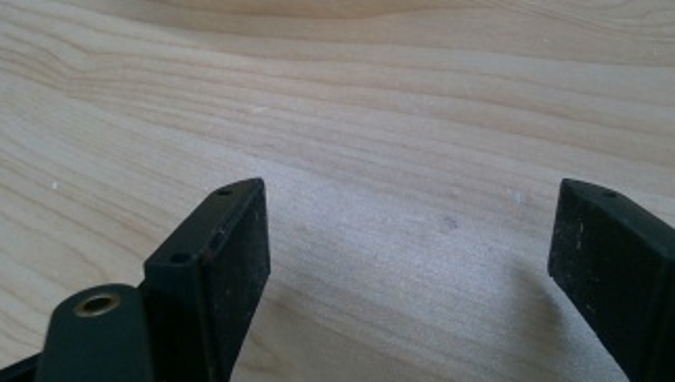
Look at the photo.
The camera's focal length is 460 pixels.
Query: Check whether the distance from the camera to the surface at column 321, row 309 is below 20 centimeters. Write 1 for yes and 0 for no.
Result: 1
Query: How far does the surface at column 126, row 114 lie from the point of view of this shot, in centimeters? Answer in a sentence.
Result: The camera sees the surface at column 126, row 114 at a depth of 14.6 centimeters.
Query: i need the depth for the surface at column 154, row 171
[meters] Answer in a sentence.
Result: The surface at column 154, row 171 sits 0.134 meters from the camera.
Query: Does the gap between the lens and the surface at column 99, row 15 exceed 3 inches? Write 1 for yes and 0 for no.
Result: 1
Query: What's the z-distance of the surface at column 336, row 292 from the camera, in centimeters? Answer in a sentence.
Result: In this image, the depth of the surface at column 336, row 292 is roughly 11.1 centimeters.
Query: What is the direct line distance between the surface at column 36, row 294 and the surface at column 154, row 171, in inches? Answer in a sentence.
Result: The Euclidean distance from the surface at column 36, row 294 to the surface at column 154, row 171 measures 1.6 inches.
